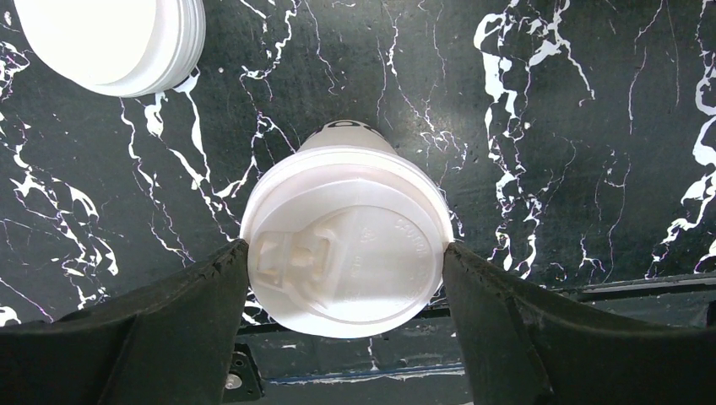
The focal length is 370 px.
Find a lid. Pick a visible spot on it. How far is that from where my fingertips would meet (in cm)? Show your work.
Where the fingertips would meet: pixel (345, 249), depth: about 14.9 cm
Lid: pixel (346, 228), depth: about 13.1 cm
Forward = object depth - fingertip depth = 13.1 - 14.9 = -1.8 cm
Right of the fingertips: about 0.1 cm
Down from the fingertips: about -1.0 cm
Distance = sqrt(forward^2 + right^2 + down^2) = sqrt((-1.8)^2 + 0.1^2 + (-1.0)^2) = 2.1 cm
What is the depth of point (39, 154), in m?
0.25
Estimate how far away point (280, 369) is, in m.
0.35
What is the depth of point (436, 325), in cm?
32.3
